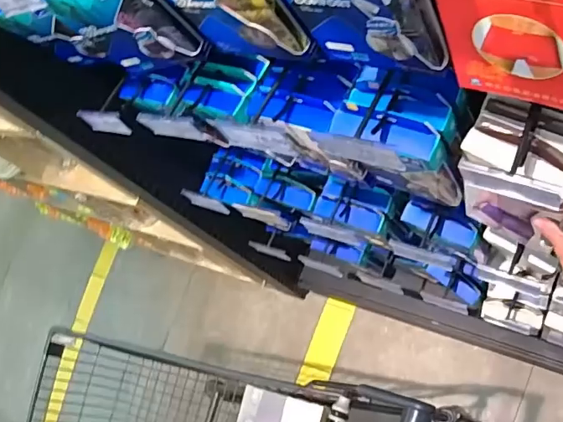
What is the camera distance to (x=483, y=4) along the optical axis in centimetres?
35.7

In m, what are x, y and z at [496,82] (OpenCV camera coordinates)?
(0.192, -0.128, 0.439)

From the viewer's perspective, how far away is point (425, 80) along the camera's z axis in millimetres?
597

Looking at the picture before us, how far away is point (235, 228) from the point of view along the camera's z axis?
1.216 m

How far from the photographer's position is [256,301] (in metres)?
1.723

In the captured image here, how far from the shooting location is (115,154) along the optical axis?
1.137m

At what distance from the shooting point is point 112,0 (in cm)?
53.6

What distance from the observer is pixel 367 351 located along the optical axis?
1.508 m

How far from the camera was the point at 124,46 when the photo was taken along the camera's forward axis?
2.087ft

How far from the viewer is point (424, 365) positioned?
1.420 m
